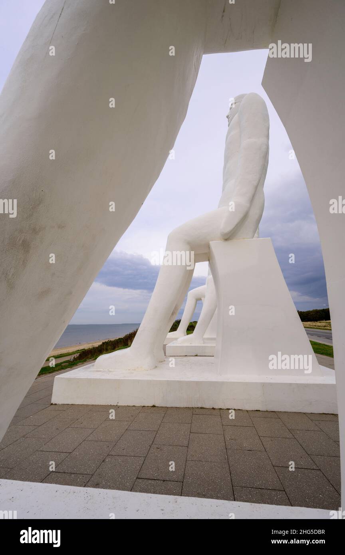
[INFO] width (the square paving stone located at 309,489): 56 centimetres.
